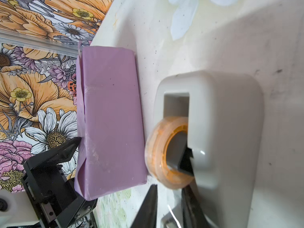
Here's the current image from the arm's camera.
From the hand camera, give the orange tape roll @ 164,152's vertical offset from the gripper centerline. Go 3.5 centimetres up.
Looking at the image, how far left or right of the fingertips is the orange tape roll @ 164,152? 0.2 centimetres left to line up with the orange tape roll @ 164,152.
